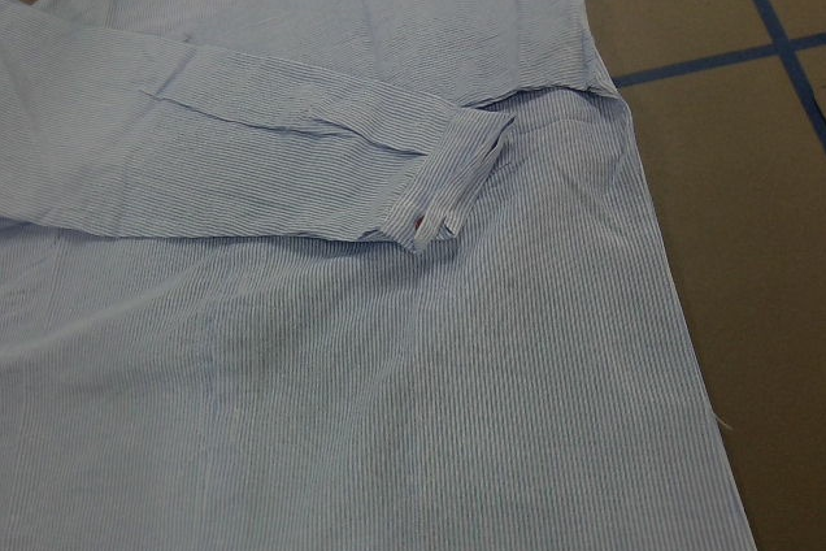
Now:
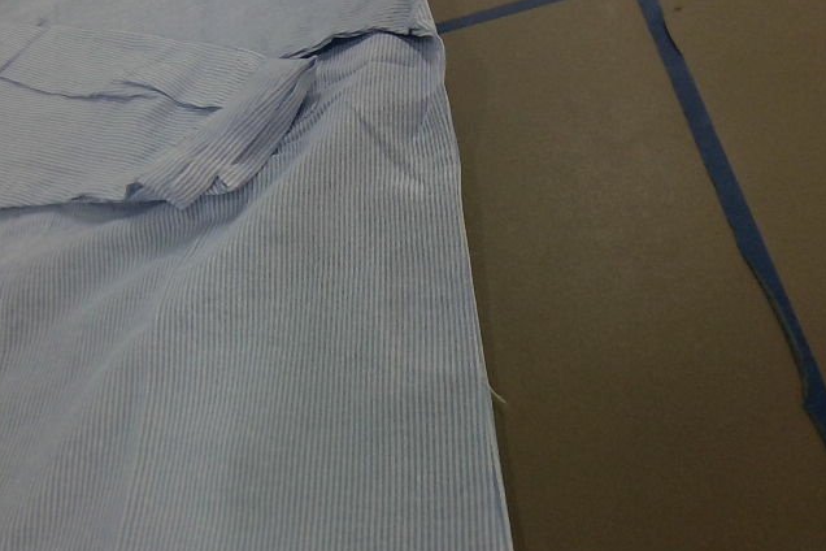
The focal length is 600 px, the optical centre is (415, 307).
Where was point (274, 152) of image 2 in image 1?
[477, 198]
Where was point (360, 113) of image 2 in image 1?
[559, 169]
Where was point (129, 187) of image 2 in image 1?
[363, 232]
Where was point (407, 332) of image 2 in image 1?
[635, 368]
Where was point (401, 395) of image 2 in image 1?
[644, 422]
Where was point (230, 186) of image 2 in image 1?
[454, 233]
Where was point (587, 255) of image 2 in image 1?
[778, 308]
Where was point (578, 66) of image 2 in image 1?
[746, 135]
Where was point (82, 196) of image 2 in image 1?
[303, 233]
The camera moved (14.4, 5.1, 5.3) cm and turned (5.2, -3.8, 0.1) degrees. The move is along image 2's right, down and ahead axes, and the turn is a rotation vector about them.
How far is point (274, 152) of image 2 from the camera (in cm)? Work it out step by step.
Match in image 1: (477, 198)
Lens distortion: small
With the camera's turn undone = (477, 198) rotated by (-5.2, 3.8, -0.1) degrees = (516, 253)
Disparity in x = 516 − 274 = 242 px
Pixels from centre = 516 − 415 = 101 px
Depth = (focal length × move right − pixels from centre × move ahead) ÷ disparity = (600 × 14.4 − 101 × 5.3) ÷ 242 = (8640 − 535.3) ÷ 242 = 8104.7 ÷ 242 = 33.5 cm
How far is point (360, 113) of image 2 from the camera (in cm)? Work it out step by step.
Match in image 1: (559, 169)
Lens distortion: small
With the camera's turn undone = (559, 169) rotated by (-5.2, 3.8, -0.1) degrees = (599, 223)
Disparity in x = 599 − 360 = 239 px
Pixels from centre = 599 − 415 = 184 px
Depth = (focal length × move right − pixels from centre × move ahead) ÷ disparity = (600 × 14.4 − 184 × 5.3) ÷ 239 = (8640 − 975.2) ÷ 239 = 7664.8 ÷ 239 = 32.1 cm
